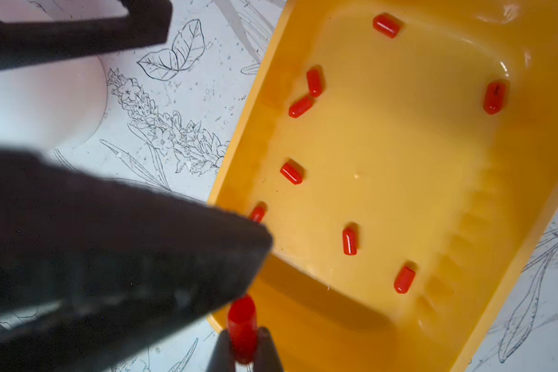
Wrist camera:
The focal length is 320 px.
1. The yellow tray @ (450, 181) sits on which side of the fingers, left or right? Answer in a sentence.
Measured against the claw, the yellow tray lies right.
2. Teleop check — nudging the hand 30 cm forward, would it still be short of the yellow tray? Write 1 for yes and 0 for no.
0
